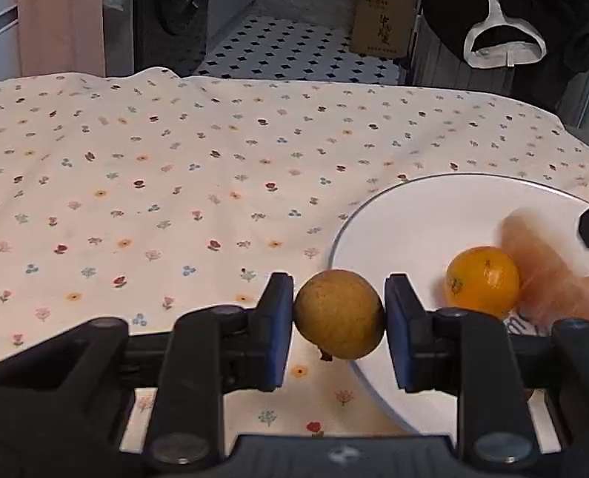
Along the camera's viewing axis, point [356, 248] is 10.6 inches out.
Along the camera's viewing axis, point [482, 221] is 12.2 inches out.
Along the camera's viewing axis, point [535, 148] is 17.0 inches out.
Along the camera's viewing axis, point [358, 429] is 8.9 inches out.
